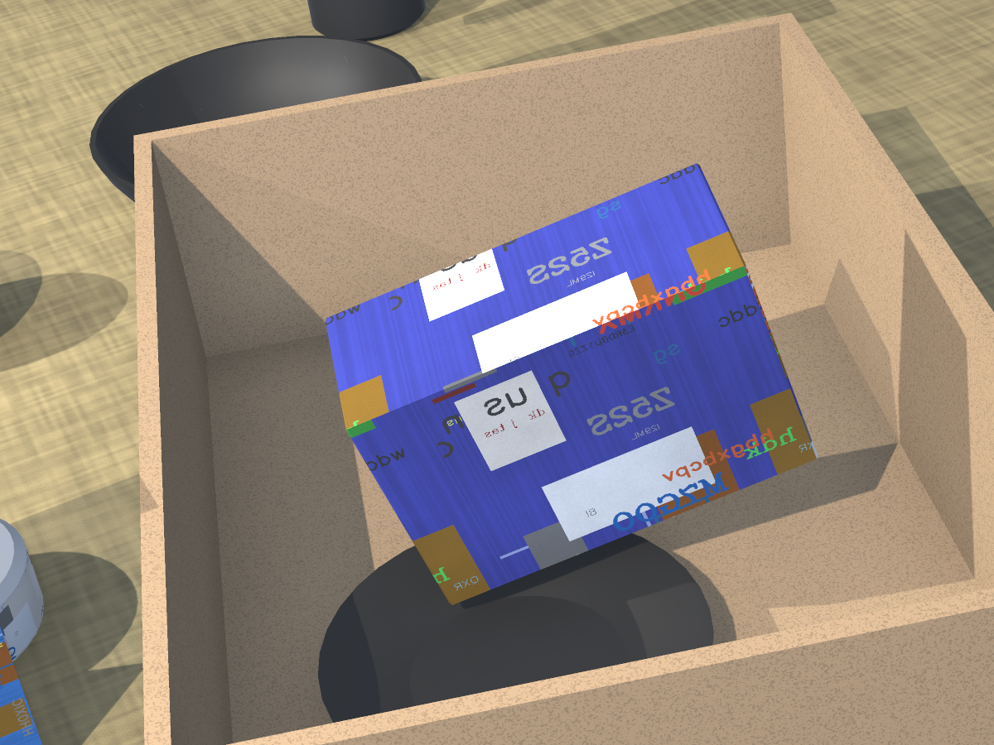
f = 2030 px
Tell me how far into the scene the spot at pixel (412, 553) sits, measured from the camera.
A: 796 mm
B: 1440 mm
A
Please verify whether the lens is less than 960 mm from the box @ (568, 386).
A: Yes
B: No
A
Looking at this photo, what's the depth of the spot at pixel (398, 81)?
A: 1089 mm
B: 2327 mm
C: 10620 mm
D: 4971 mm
A
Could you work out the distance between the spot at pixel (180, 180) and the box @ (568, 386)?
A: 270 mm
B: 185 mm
A
